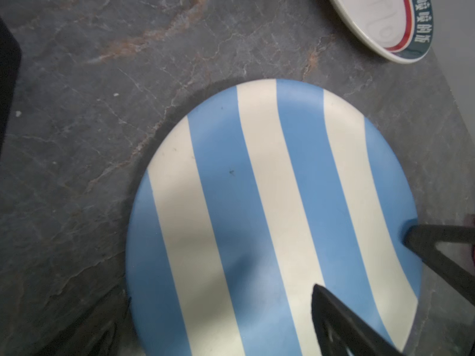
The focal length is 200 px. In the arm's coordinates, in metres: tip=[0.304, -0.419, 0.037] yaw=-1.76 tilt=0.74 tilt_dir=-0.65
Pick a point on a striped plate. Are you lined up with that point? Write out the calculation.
Striped plate: at (274, 205)
Where the gripper would land if lowered vertically: (206, 285)
Gap right in the image ≈ 0.045 m
Gap up in the image ≈ 0.041 m
Image right, in the arm's axes = (cos(yaw), sin(yaw)) = (cos(-1.76), sin(-1.76)) = (-0.188, -0.982)
Image up, in the arm's axes = (-sin(yaw), cos(yaw)) = (0.982, -0.188)
Move = gap right · image right + gap up · image up = 0.045 · (-0.188, -0.982) + 0.041 · (0.982, -0.188) = (0.032, -0.052) m
Target = tip + move = (0.304, -0.419) + (0.032, -0.052) = (0.336, -0.471) m
Length of the move = √(0.032² + (-0.052)²) = 0.061 m
Lined up (within 0.02 m)? 0.061 ≥ 0.02, so no
